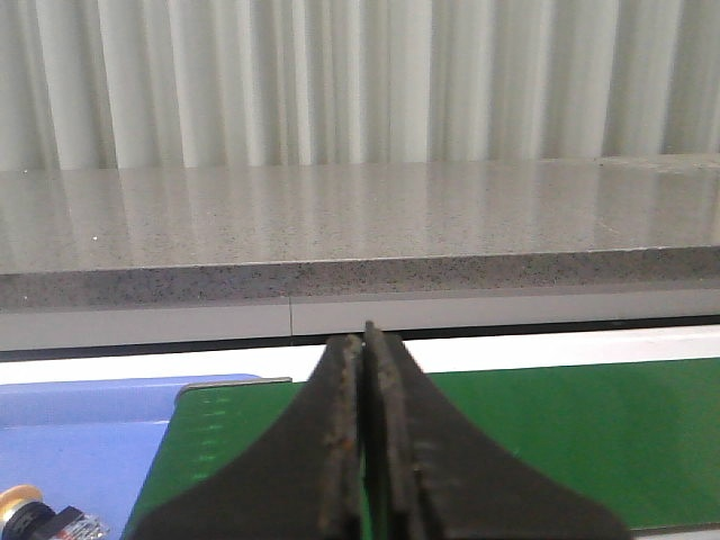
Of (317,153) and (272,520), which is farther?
(317,153)

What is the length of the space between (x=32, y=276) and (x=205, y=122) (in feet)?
1.987

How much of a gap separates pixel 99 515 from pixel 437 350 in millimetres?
327

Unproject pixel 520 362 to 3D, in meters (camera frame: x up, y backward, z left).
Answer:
(-0.114, -0.536, -0.154)

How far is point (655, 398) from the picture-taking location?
36.2 cm

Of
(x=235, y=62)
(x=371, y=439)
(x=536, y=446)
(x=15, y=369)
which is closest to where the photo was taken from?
(x=371, y=439)

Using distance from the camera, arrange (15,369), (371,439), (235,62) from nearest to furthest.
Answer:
1. (371,439)
2. (15,369)
3. (235,62)

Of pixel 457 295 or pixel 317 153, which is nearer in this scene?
pixel 457 295

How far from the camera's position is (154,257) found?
580 millimetres

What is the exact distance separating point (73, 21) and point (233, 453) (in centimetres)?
99.4

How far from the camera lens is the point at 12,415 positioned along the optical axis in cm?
45.2

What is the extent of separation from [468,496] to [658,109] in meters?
1.209

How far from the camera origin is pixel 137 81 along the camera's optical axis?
105.7cm

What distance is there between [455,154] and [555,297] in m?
0.574

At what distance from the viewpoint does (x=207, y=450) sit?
0.323m

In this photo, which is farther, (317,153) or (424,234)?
(317,153)

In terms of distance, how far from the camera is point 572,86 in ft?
3.553

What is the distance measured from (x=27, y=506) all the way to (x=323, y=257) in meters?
0.323

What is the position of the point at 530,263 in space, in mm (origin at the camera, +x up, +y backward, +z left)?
(-20, -575, -176)

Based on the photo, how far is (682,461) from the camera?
30.4 centimetres

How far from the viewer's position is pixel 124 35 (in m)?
1.025

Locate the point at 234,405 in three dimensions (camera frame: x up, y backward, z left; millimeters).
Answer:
(-105, -363, 83)

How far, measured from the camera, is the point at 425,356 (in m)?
0.555
